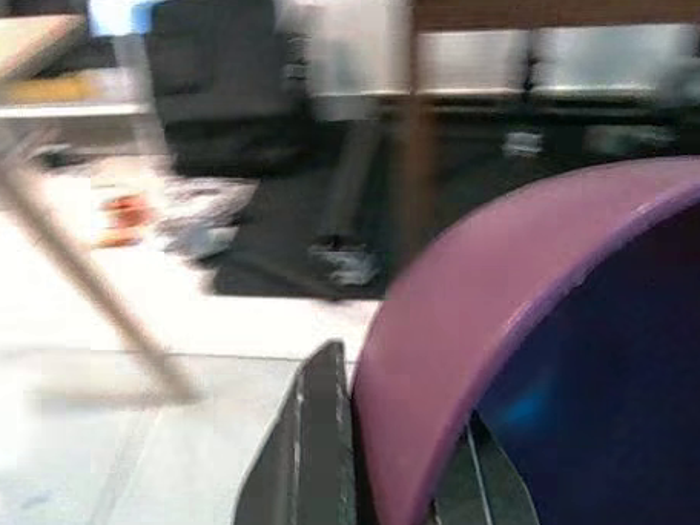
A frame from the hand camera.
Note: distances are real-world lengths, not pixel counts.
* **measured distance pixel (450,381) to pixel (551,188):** 0.03 metres.
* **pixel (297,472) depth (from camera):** 0.07 metres.
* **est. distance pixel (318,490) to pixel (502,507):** 0.02 metres.
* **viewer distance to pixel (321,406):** 0.08 metres.
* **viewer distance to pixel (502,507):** 0.06 metres.
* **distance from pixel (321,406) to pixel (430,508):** 0.02 metres.
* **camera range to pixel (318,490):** 0.06 metres.
